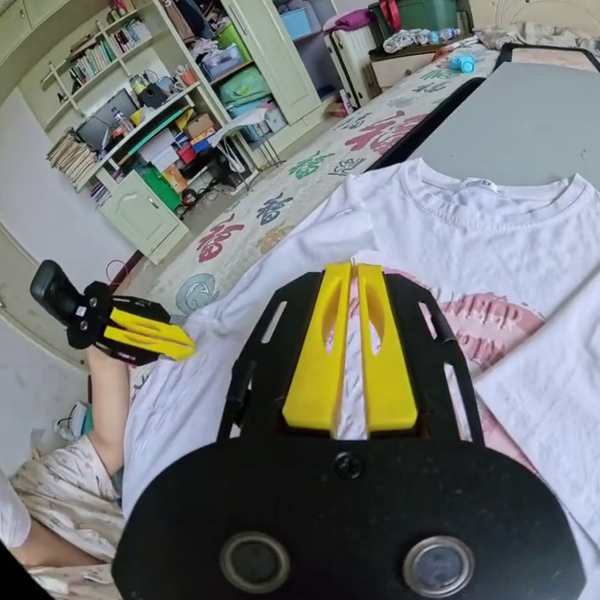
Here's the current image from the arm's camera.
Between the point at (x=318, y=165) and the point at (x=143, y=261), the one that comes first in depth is the point at (x=318, y=165).
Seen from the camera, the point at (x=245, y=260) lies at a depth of fifty-two centimetres.
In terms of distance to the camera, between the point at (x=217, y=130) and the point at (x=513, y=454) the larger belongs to the point at (x=217, y=130).
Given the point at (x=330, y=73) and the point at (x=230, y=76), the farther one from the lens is the point at (x=330, y=73).
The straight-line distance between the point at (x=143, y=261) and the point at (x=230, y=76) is two hundred thirty centimetres.
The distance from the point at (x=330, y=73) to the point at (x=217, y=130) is one hundred sixty-one centimetres.
